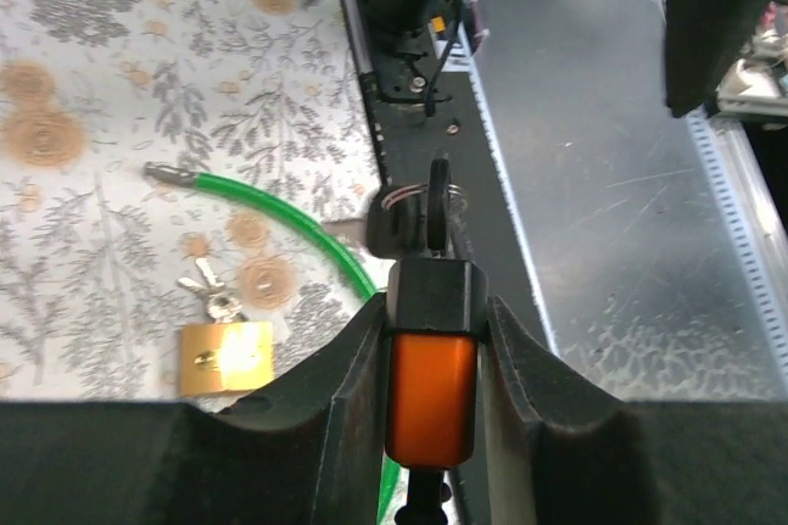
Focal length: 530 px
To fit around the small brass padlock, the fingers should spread 56 millimeters.
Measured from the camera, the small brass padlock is 340 millimeters away.
